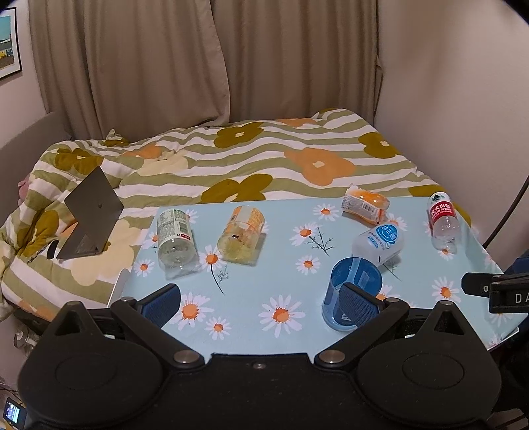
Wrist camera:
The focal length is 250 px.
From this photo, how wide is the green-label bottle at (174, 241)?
5.7 cm
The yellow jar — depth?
37.2 cm
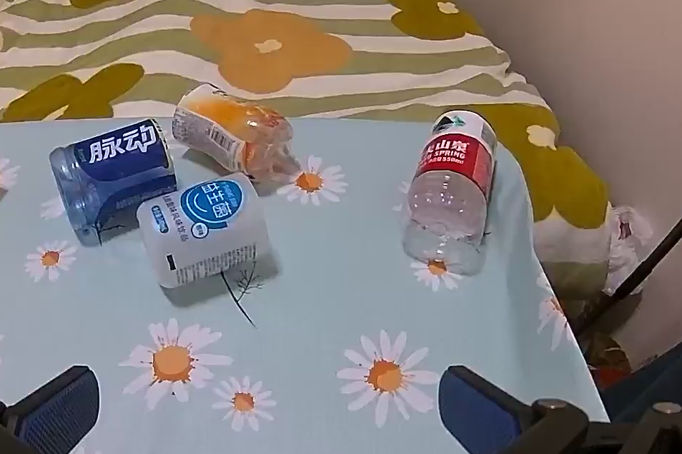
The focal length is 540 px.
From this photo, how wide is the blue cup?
8.5 cm
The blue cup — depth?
36.9 cm
